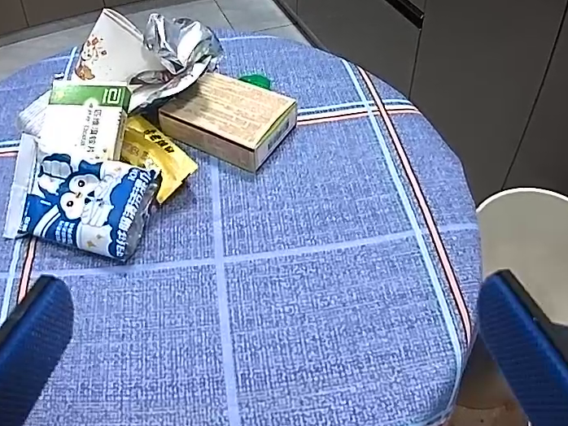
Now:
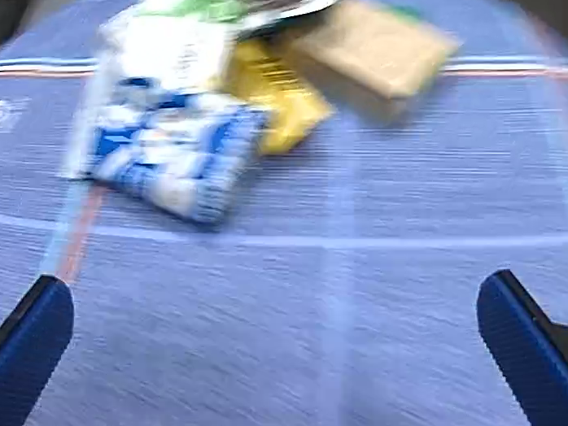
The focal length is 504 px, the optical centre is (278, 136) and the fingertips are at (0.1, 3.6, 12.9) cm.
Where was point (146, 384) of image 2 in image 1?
[92, 379]
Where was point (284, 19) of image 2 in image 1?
[159, 98]
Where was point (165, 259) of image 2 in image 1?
[92, 289]
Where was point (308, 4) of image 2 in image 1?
[177, 84]
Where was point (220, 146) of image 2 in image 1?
[122, 200]
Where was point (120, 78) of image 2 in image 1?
[42, 155]
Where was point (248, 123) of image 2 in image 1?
[141, 180]
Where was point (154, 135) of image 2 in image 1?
[72, 196]
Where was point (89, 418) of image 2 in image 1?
[53, 409]
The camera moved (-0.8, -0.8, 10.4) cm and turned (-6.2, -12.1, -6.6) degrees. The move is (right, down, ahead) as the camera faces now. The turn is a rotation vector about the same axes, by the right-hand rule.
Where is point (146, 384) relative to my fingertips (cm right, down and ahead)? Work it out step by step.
Match in image 1: (92, 379)
Lens distortion: too large to triangulate
Estimated depth ≈ 22.9 cm
Right of the camera ≈ -6.8 cm
Down from the camera ≈ 12.7 cm
From the fingertips = (right, down, depth) - fingertips = (-6.8, 12.7, 22.9) - (0.1, 3.6, 12.9) = (-6.9, 9.1, 10.0) cm
If I closed now, would that point be between the fingertips? no
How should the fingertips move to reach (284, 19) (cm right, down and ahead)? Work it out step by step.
Match in image 1: (159, 98)
Lens distortion: too large to triangulate
Estimated depth ≈ 33.9 cm
Right of the camera = (x - centre x) × depth / focal length = (284 - 278) × 33.9 / 504 = 0.4 cm
Down from the camera = (y - centre y) × depth / focal length = (19 - 136) × 33.9 / 504 = -7.9 cm
From the fingertips = (right, down, depth) - fingertips = (0.4, -7.9, 33.9) - (0.1, 3.6, 12.9) = (0.3, -11.5, 21.0) cm
If I closed now, would that point be between the fingertips? no
